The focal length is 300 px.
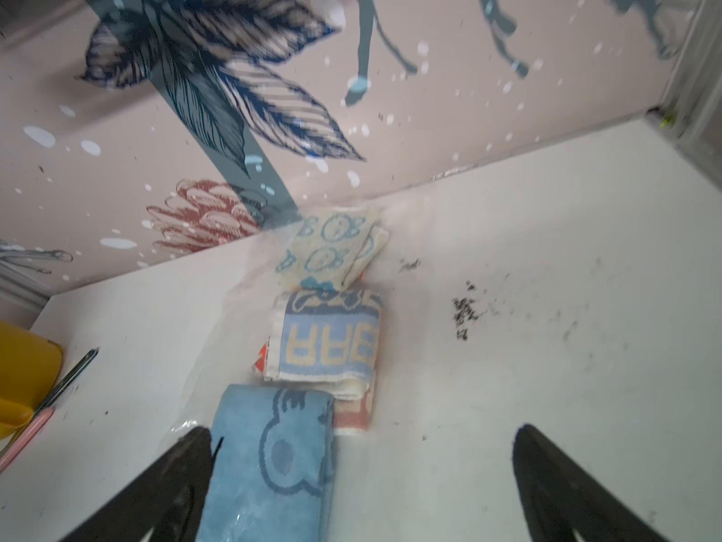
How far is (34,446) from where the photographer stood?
44.2 centimetres

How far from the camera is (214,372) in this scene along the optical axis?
1.338ft

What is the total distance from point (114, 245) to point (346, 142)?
19.72 inches

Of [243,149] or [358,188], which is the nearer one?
[243,149]

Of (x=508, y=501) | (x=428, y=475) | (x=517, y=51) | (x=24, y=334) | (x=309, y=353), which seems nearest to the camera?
(x=508, y=501)

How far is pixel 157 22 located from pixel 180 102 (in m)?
0.084

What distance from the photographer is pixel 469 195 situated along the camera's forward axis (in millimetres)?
429

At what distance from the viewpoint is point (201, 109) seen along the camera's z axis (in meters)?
0.420

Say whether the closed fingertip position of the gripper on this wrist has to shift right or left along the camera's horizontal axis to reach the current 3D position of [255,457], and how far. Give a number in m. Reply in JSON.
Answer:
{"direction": "left", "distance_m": 0.103}

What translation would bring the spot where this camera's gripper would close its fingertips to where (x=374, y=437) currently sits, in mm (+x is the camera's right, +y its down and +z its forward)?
(12, 103, 205)

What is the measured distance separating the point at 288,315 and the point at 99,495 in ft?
0.992

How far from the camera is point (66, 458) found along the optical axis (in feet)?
1.351

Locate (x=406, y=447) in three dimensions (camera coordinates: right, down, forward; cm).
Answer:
(4.3, 15.4, 28.6)

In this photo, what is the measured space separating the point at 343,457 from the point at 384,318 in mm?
143

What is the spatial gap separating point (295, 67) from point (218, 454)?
16.78 inches

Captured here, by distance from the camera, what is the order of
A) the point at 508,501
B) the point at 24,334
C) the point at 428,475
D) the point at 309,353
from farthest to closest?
the point at 24,334, the point at 309,353, the point at 428,475, the point at 508,501

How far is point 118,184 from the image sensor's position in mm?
500

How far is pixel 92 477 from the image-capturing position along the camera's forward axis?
382 mm

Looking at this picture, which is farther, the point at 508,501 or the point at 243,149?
the point at 243,149

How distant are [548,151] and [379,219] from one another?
252mm

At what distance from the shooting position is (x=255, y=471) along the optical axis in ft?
0.948

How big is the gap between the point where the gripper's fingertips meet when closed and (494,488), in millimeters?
221

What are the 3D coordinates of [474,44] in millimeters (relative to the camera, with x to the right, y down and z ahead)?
(139, -260, 369)

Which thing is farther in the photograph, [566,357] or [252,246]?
[252,246]

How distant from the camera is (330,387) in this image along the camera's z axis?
313 mm

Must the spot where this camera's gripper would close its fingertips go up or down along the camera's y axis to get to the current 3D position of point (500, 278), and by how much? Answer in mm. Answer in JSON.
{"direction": "up", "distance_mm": 42}

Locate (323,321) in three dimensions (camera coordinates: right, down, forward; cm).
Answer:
(-4.2, 5.3, 34.6)
